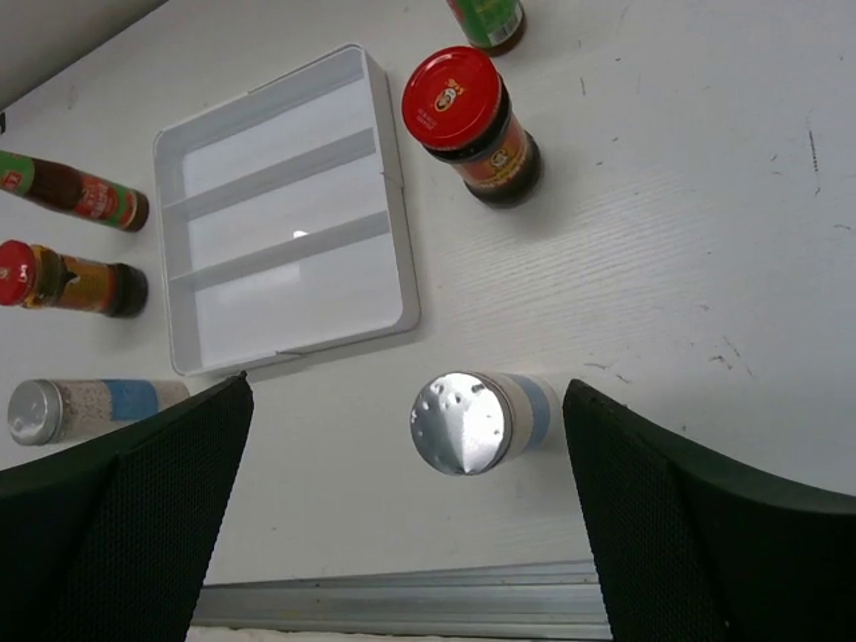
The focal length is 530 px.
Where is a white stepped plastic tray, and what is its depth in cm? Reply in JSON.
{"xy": [286, 241], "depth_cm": 51.0}
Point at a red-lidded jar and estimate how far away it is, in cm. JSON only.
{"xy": [456, 103], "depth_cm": 32.4}
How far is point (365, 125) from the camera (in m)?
0.506
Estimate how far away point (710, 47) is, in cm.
38.9
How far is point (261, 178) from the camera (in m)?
0.543
